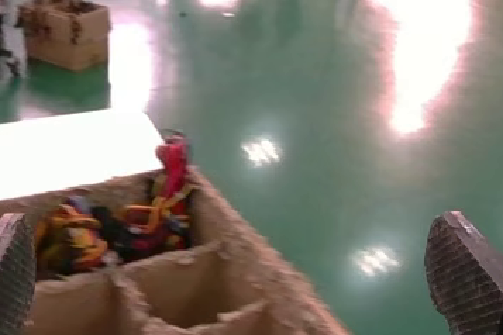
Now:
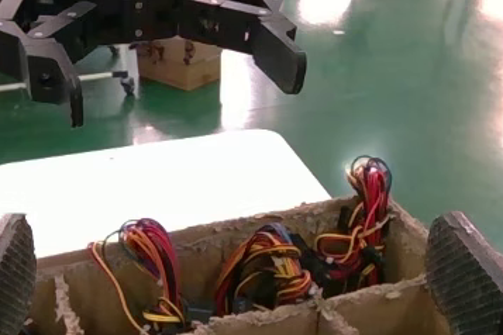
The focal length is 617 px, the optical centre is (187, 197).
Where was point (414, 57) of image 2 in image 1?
[300, 39]
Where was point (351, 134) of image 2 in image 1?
[240, 114]
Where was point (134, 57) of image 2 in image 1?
[20, 36]
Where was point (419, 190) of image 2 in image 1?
[299, 168]
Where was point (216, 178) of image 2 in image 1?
[76, 156]
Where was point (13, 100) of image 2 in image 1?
out of view
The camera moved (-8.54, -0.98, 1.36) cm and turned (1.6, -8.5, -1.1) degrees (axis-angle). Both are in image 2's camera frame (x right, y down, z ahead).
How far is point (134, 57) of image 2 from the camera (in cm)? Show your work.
Same point in image 1: (20, 36)
Lens distortion: small
Corrected for the turn = (20, 36) rotated by (-1.6, 8.5, 1.1) degrees = (119, 56)
Parallax in x = 119 - 134 = -15 px
Pixels from centre = 119 - 187 = -68 px
Depth = (focal length × move right - pixels from centre × move ahead) / parallax = (617 × (-8.54) - (-68) × 1.36) / (-15) = (-5269.18 - (-92.48)) / (-15) = -5176.7 / (-15) = 345.1 cm
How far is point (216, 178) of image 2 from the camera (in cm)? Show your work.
Same point in image 1: (76, 156)
Lens distortion: small
Corrected for the turn = (76, 156) rotated by (-1.6, 8.5, 1.1) degrees = (169, 173)
Parallax in x = 169 - 216 = -47 px
Pixels from centre = 169 - 187 = -18 px
Depth = (focal length × move right - pixels from centre × move ahead) / parallax = (617 × (-8.54) - (-18) × 1.36) / (-47) = (-5269.18 - (-24.48)) / (-47) = -5244.7 / (-47) = 111.6 cm
